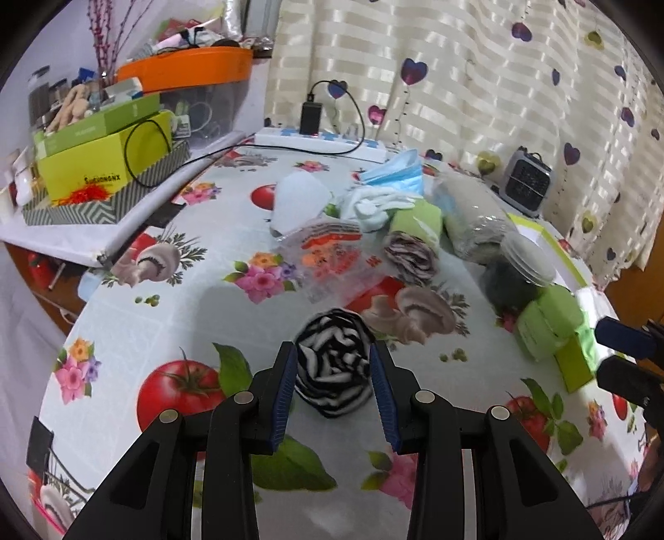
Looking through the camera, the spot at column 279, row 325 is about 175 millimeters away.
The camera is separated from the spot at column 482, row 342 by 189 millimeters.
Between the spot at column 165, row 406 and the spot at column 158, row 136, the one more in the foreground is the spot at column 165, row 406.
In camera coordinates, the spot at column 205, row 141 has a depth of 427 millimeters.
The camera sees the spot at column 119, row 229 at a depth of 224 millimeters.
